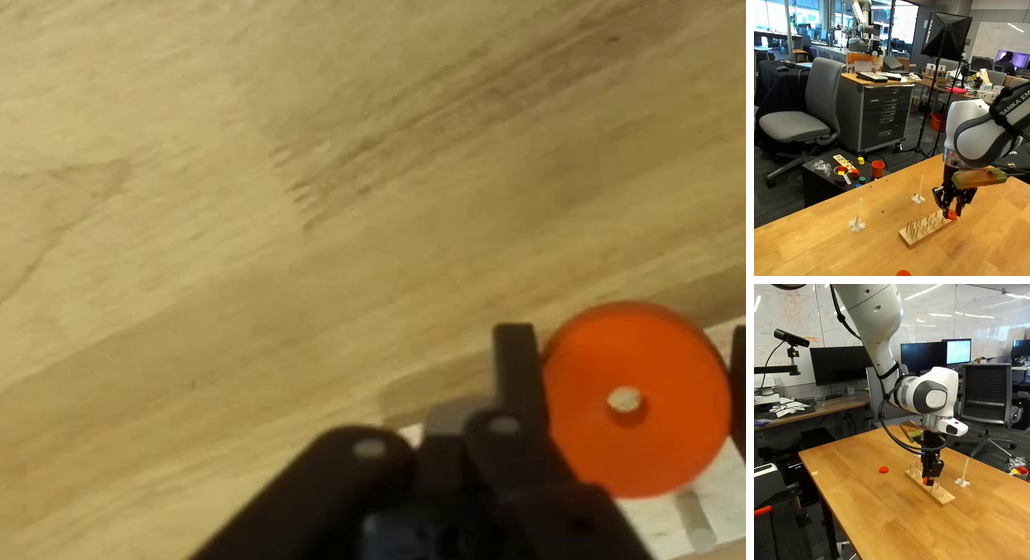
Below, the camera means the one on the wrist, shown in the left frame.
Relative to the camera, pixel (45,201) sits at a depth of 24 cm.
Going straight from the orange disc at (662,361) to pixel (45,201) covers 16 cm.
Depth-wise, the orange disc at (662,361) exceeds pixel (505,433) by 4 cm.
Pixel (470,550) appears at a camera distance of 12 cm.
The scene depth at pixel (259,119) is 23 cm.
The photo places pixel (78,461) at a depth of 25 cm.
